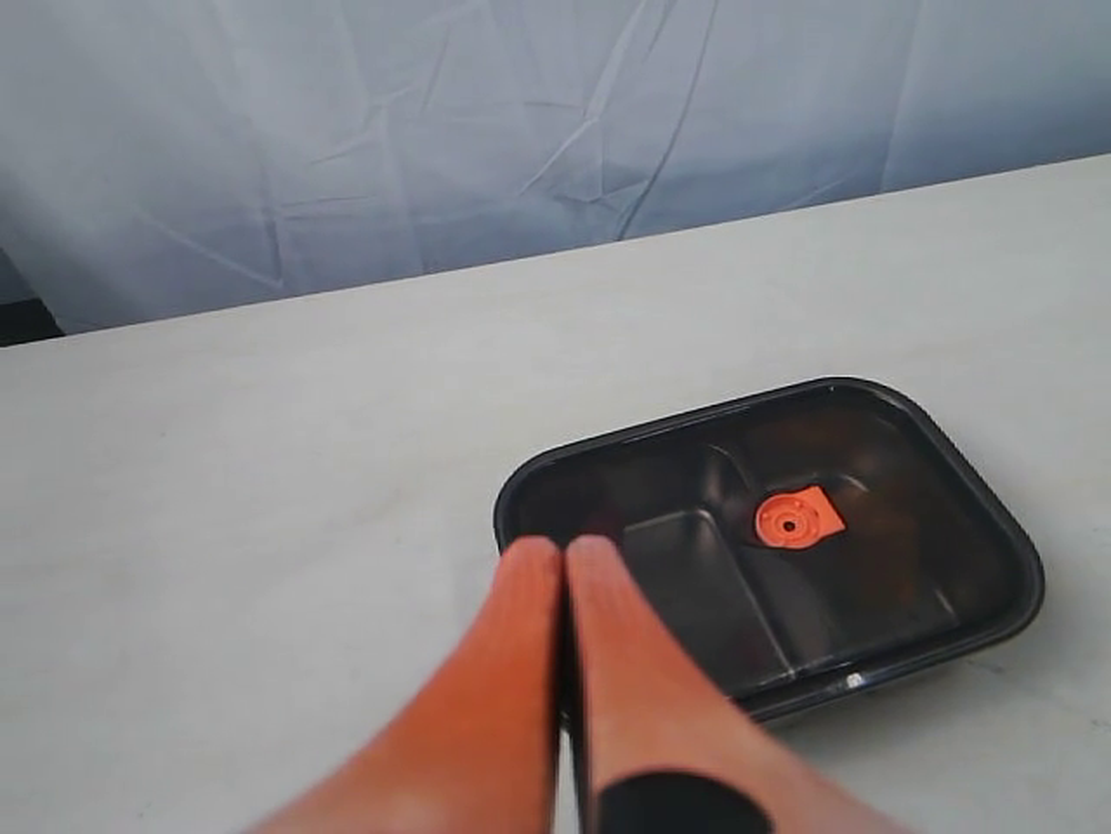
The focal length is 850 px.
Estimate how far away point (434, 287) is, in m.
0.635
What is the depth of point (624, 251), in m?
0.653
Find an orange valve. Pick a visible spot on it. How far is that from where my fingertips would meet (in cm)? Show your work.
Where the fingertips would meet: pixel (564, 606), depth ~ 12.0 cm
Orange valve: pixel (792, 520), depth ~ 40.2 cm
Forward = object depth - fingertip depth = 40.2 - 12.0 = 28.2 cm
Right of the fingertips ~ 11.1 cm
Down from the fingertips ~ 3.5 cm
Straight-line distance = sqrt(forward**2 + right**2 + down**2) = sqrt(28.2**2 + 11.1**2 + 3.5**2) = 30.5 cm
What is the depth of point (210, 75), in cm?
57.8
